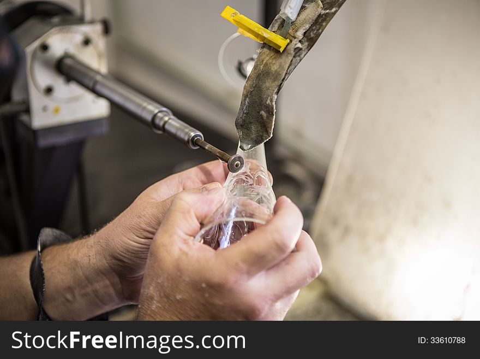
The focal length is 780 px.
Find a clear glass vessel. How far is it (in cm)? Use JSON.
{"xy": [241, 203], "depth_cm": 55.7}
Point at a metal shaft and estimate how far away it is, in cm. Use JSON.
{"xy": [142, 107], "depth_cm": 63.4}
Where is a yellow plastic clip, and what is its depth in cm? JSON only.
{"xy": [254, 29], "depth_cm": 53.1}
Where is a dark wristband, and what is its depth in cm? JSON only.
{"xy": [37, 265], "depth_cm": 62.6}
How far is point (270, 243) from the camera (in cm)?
49.2
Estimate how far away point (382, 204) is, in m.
0.757
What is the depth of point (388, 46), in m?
0.742
